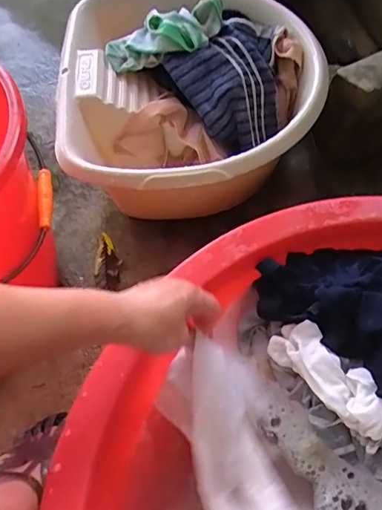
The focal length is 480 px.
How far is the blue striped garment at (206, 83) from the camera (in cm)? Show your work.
Edge pixels: (171, 52), (261, 143)
True size ~ 20.4 cm
Apparent size = sqrt((261 - 171)**2 + (143 - 52)**2) = 128 px
Distance = focal length * true size / apparent size = 480 * 20.4 / 128 = 76.5 cm
